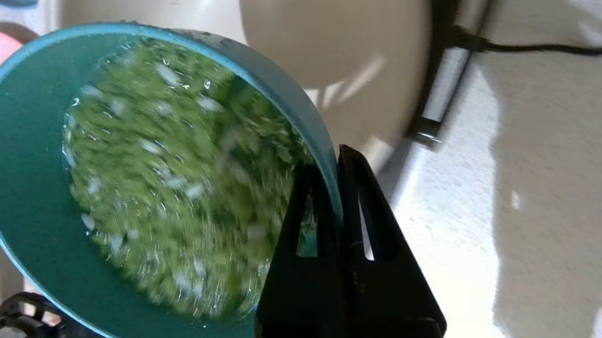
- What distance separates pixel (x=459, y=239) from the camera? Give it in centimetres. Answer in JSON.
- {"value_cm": 36}
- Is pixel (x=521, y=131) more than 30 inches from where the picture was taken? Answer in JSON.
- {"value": false}
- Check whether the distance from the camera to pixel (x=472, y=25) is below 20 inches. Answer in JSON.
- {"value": true}
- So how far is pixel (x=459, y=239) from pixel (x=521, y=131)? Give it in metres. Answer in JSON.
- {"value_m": 0.12}
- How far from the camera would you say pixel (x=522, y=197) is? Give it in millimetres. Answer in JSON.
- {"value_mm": 333}
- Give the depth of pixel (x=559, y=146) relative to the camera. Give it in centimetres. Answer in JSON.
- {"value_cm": 31}
